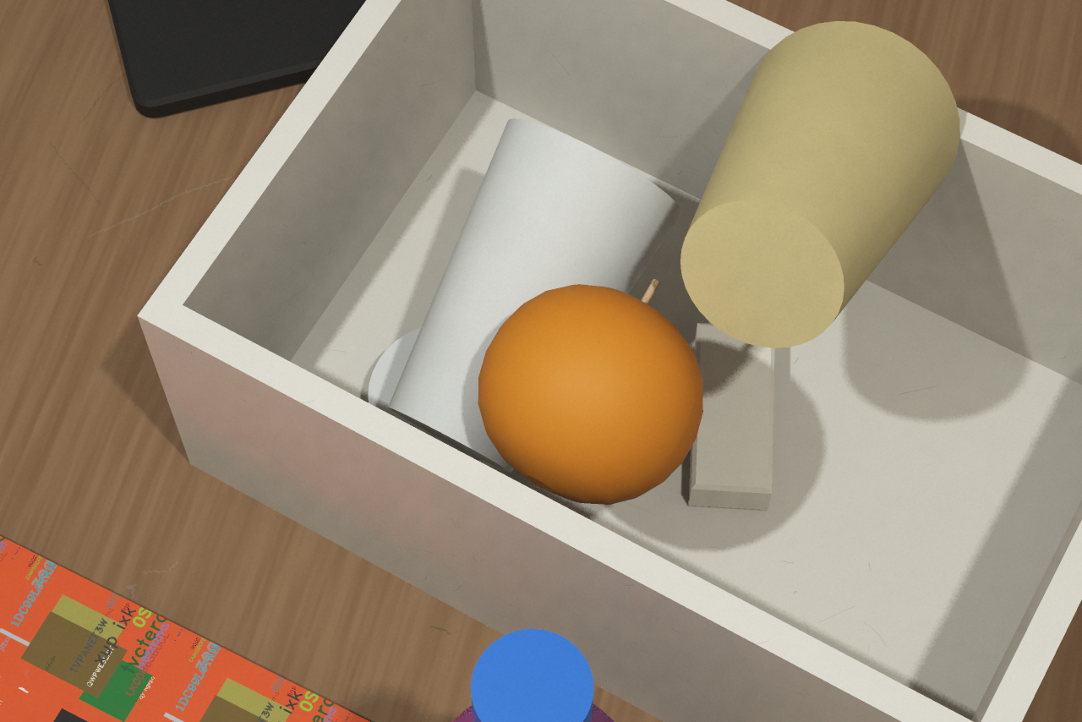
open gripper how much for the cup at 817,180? 6.4 cm
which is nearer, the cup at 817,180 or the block the cup
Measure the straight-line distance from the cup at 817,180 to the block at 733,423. 15.5 cm
